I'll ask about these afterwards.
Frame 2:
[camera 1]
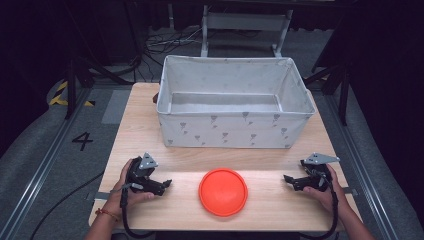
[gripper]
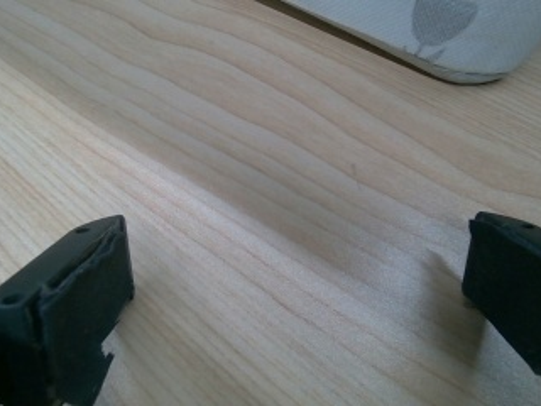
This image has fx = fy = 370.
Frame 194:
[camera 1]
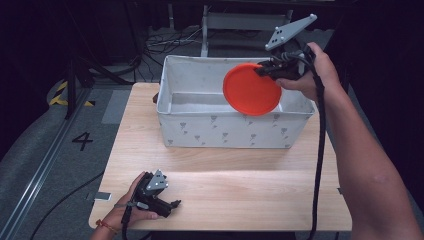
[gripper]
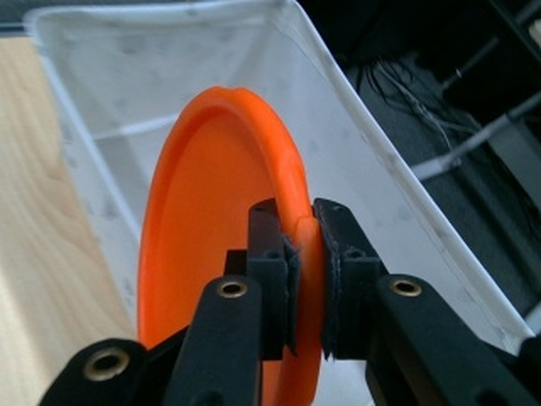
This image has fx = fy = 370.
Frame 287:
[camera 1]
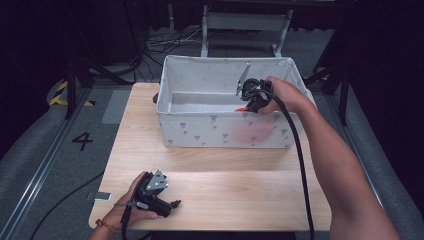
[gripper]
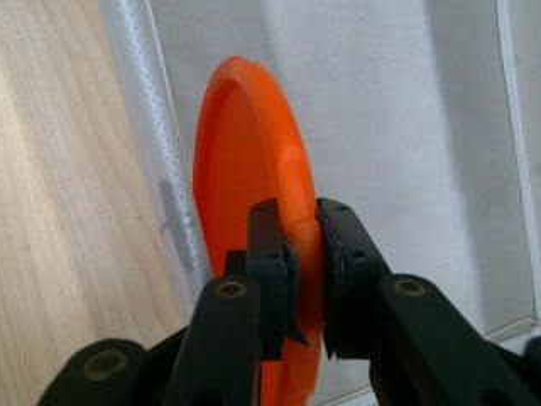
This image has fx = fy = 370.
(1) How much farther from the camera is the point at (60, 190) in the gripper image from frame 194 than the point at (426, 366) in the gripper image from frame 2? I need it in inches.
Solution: 12.8
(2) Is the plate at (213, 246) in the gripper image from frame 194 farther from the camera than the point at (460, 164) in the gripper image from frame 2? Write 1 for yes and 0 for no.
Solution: 1
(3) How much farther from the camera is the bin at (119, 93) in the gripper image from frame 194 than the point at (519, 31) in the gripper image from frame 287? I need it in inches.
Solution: 5.6
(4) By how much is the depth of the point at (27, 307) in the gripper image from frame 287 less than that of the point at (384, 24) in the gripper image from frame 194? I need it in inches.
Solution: 49.4
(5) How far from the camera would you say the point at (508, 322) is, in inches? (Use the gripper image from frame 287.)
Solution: 12.6
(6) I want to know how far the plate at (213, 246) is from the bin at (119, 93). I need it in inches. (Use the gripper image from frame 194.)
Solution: 12.0
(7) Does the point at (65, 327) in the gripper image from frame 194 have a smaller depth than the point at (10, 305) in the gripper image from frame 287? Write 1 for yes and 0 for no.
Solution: 0
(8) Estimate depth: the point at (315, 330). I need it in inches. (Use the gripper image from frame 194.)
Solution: 3.4
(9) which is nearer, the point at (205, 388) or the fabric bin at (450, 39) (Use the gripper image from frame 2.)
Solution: point at (205, 388)
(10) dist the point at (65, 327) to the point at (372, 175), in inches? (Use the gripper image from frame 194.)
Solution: 14.4
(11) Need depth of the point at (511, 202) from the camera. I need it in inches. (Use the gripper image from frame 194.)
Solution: 73.2
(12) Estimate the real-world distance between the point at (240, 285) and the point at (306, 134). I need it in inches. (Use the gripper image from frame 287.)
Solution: 8.3
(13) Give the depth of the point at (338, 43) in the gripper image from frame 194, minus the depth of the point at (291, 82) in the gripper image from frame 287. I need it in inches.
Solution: 46.6
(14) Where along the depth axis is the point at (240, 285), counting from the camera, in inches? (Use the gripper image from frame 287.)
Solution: 2.9
